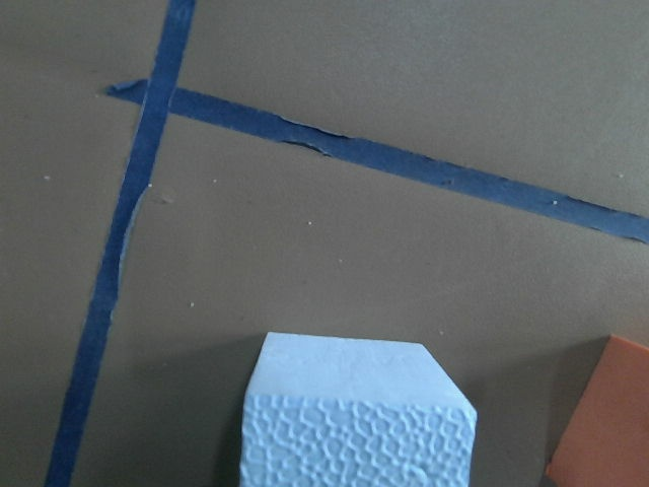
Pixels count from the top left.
The spot at <270, 438> vs the spot at <106, 320>, which is nearer the lens? -> The spot at <270, 438>, by the look of it.
What's the 3D distance the spot at <270, 438> to the spot at <106, 320>? Answer in inches. -> It comes to 3.5 inches.
What depth does the camera see the spot at <304, 24> at? Answer in inches. -> It's roughly 6.7 inches from the lens.
Estimate the true distance between the spot at <453, 326> and the spot at <84, 353>. Answer in inches. -> Around 5.4 inches.
If you stretched a string from the spot at <546, 227> straight to the spot at <304, 24>, how long would it be? Answer in inches. -> Roughly 4.6 inches in a straight line.
Let me know the depth of the spot at <546, 227>. Answer in inches. -> Its depth is about 7.0 inches.
